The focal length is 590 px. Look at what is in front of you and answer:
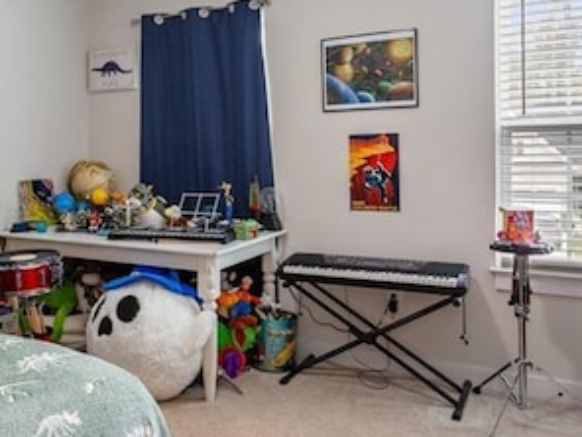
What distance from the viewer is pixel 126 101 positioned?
3.77 meters

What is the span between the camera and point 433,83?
3157 mm

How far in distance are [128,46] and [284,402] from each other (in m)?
2.39

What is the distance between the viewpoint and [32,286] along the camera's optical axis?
2546mm

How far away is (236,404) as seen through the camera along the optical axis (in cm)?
288

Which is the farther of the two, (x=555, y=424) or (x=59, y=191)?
(x=59, y=191)

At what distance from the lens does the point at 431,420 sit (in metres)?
2.85

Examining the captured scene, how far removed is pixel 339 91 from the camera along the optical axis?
131 inches

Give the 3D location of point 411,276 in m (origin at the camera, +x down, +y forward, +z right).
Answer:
(0.25, 2.91, 0.53)

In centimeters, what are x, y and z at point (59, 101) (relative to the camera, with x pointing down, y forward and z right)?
(-77, 362, -152)

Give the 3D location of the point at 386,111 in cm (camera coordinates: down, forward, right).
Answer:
(-58, 325, 49)

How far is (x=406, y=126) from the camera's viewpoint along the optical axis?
323 cm

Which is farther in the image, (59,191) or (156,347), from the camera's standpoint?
(59,191)

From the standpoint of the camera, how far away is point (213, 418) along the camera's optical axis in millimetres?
2722

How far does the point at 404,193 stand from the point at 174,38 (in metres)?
1.65

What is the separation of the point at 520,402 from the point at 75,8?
11.1 feet

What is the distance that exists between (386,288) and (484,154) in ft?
2.76

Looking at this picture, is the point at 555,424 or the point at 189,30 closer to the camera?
the point at 555,424

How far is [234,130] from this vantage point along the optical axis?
3466mm

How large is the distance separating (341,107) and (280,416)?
5.33 feet

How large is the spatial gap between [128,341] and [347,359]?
1.31 m
